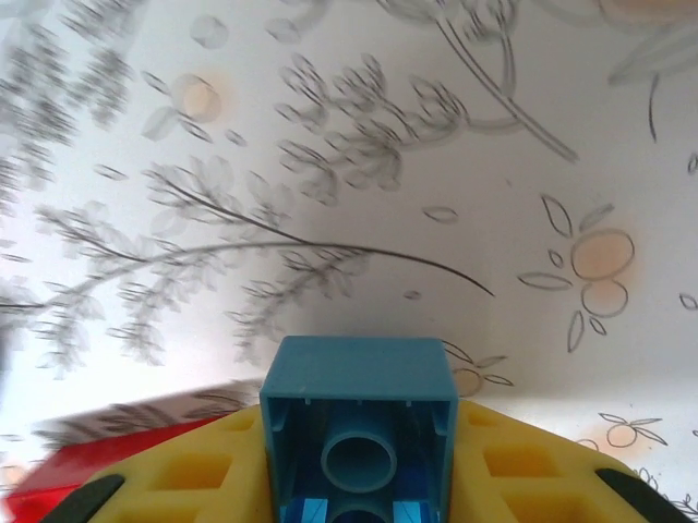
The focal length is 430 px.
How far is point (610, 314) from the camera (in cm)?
9.4
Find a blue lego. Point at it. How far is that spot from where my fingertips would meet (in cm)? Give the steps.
Where the fingertips would meet: pixel (357, 423), depth ~ 9.3 cm
Blue lego: pixel (360, 411), depth ~ 7.9 cm
Ahead = object depth - fingertip depth = 7.9 - 9.3 = -1.4 cm
Right of the fingertips ~ 0.0 cm
Down from the fingertips ~ -0.8 cm
Distance = sqrt(ahead**2 + right**2 + down**2) = sqrt((-1.4)**2 + 0.0**2 + (-0.8)**2) = 1.6 cm
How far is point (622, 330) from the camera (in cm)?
9.5
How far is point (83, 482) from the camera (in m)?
0.103
